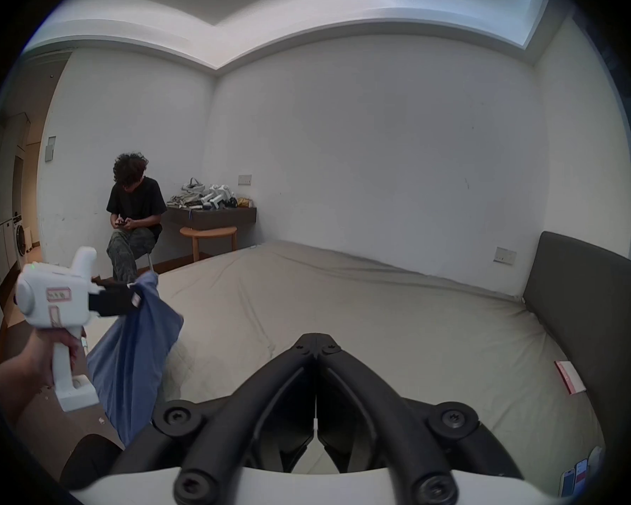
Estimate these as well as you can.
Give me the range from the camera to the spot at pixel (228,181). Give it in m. 1.852 m
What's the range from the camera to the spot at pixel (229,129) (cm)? 171.7 cm
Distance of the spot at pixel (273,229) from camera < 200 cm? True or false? true
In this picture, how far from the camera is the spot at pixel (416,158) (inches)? 43.0 in
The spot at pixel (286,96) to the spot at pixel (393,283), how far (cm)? 170.0 cm
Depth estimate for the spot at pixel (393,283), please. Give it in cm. 104.8 cm
